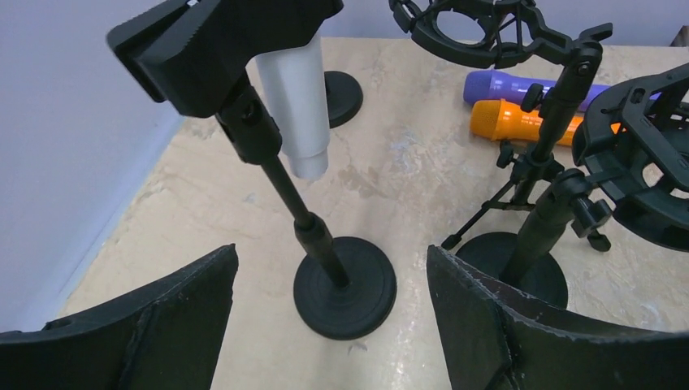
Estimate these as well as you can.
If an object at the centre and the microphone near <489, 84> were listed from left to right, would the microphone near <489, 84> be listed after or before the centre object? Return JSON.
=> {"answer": "after"}
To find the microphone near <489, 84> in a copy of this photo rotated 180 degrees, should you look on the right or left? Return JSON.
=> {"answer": "left"}
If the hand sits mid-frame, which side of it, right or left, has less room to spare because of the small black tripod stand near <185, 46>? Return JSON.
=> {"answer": "left"}
